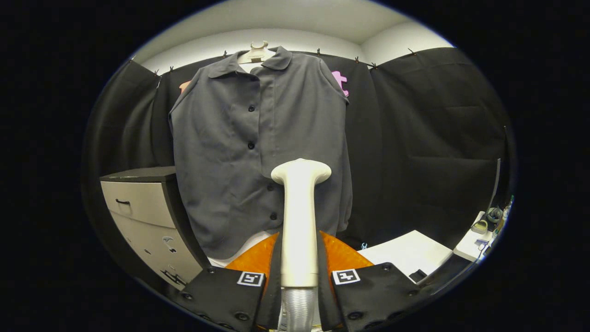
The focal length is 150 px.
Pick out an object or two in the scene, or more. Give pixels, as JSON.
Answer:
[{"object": "hanger", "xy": [256, 53]}]

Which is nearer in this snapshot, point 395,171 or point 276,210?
point 276,210

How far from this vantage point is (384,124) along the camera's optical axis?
1125mm

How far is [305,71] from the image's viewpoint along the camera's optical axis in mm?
331

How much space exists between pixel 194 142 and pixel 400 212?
1.38 metres

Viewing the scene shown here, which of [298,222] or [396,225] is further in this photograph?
[396,225]

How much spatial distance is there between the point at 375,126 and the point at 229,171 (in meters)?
1.25

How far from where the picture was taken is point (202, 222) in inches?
11.47

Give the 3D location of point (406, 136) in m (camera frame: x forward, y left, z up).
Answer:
(0.940, -0.849, 0.319)

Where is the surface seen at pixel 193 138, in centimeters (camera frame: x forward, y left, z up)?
(28.2, 24.5, 9.0)

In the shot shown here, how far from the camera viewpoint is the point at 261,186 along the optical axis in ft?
1.06

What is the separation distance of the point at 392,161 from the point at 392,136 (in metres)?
0.24

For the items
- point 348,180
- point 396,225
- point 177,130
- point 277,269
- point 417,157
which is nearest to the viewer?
point 277,269

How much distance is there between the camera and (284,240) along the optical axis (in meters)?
0.11

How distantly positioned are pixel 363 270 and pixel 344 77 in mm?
1454

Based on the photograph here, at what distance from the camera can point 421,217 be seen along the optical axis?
0.81m

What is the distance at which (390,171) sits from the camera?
1.12 metres

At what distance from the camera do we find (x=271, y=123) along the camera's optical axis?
31.7 centimetres
